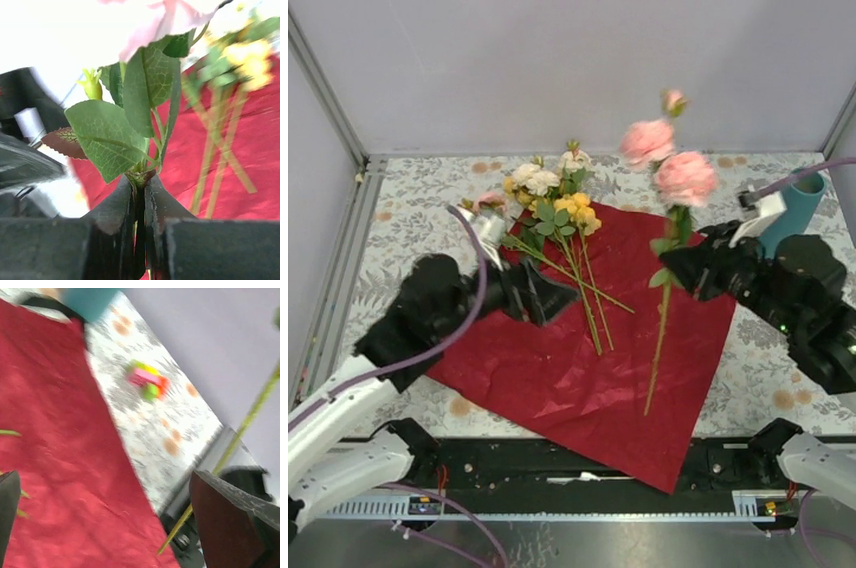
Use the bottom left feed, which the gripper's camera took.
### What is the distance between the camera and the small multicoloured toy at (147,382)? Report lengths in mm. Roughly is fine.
Around 649 mm.

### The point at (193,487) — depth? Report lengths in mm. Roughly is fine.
Around 147 mm.

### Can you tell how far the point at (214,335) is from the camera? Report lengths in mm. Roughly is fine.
Around 753 mm.

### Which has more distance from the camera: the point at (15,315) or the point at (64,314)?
The point at (64,314).

